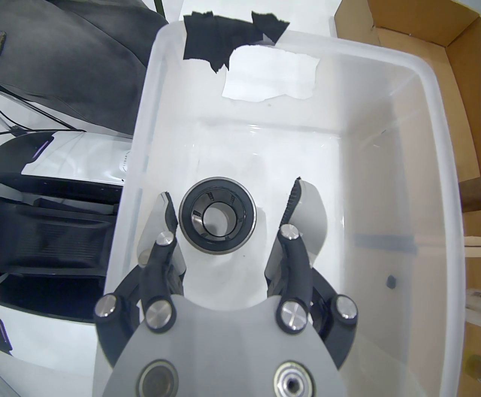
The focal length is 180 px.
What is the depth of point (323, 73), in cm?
13.4
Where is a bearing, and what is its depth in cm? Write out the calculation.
Position in the image: (245, 215)
Edge pixels: (217, 177), (217, 254)
Apparent span = 254 - 177 = 77 px
Physical span ≈ 5.1 cm
Distance = focal length · physical span / apparent span = 180 · 5.1 / 77 = 11.9 cm
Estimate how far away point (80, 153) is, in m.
0.429
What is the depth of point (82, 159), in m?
0.425
